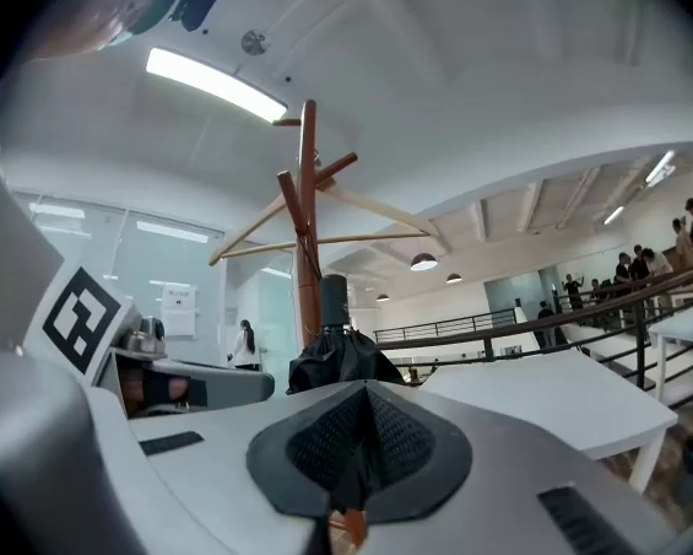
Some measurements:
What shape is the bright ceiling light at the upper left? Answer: It is a long, narrow strip that looks slightly curved in this view.
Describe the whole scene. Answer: A wide-angle view from a gripper shows a wooden coat stand with a wooden hanger on it and a black fabric item in front. Glass panels and a person with long dark hair are on the left, while a white table and a dark railing are on the right. More people are gathered in the background at the far right, under a white ceiling with lights.
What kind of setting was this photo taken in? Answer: Indoors, on an upper level
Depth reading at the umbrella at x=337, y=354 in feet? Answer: 0.5 feet.
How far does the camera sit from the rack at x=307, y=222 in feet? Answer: 0.9 feet.
